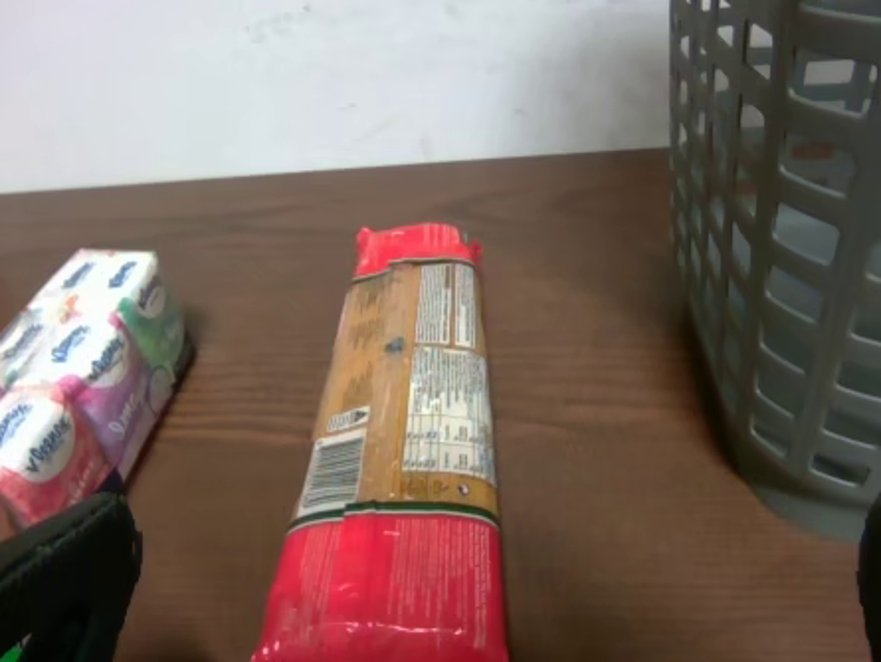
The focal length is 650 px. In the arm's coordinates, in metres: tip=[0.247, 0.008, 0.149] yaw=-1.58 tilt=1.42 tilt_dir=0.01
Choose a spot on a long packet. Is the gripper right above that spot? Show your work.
Long packet: pixel (26, 435)
Spot straight below the gripper: below the picture
Gap right in the picture ≈ -0.180 m
Gap up in the picture ≈ 0.123 m
Picture right, in the arm's axes = (cos(yaw), sin(yaw)) = (cos(-1.58), sin(-1.58)) = (-0.009, -1.000)
Picture up, in the arm's axes = (-sin(yaw), cos(yaw)) = (1.000, -0.009)
Move = gap right × picture right + gap up × picture up = -0.180 × (-0.009, -1.000) + 0.123 × (1.000, -0.009) = (0.125, 0.179) m
Goal = tip + move = (0.247, 0.008) + (0.125, 0.179) = (0.372, 0.187) m
Distance to move = √(0.125² + 0.179²) = 0.218 m
Lined up (within 0.02 m)? 0.218 ≥ 0.02, so no
